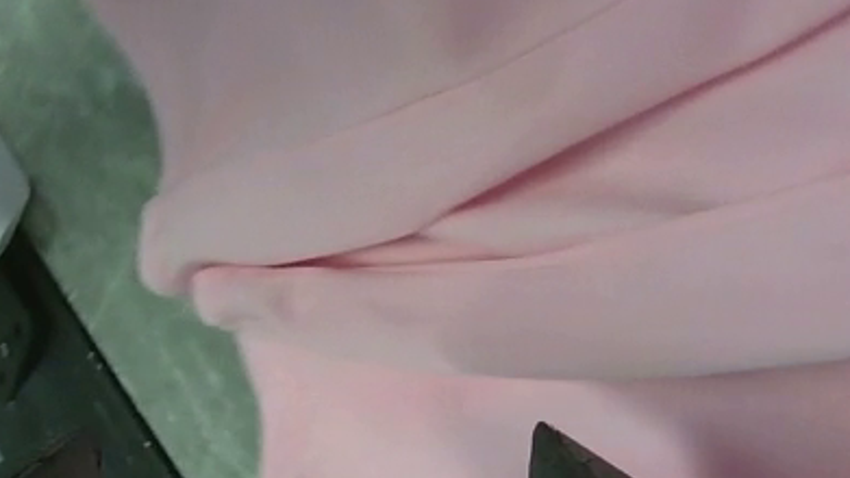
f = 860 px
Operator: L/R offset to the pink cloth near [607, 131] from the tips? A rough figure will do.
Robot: 6 cm to the right
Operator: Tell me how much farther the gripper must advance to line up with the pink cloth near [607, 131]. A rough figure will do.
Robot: 7 cm
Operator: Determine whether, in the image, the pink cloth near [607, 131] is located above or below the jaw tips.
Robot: above
